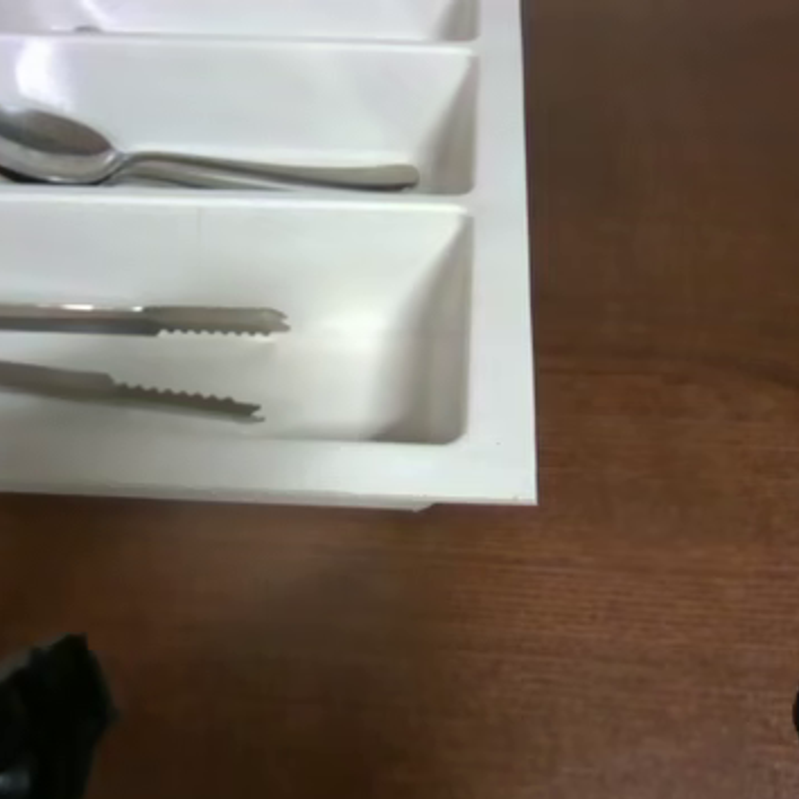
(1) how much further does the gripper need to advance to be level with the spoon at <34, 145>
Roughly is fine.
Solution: 24 cm
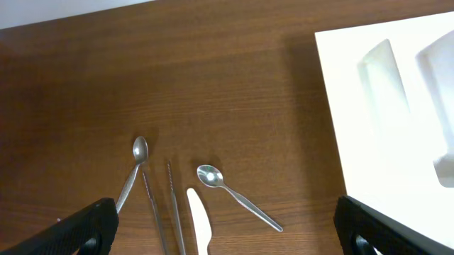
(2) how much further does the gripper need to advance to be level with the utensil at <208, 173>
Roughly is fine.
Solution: 20 cm
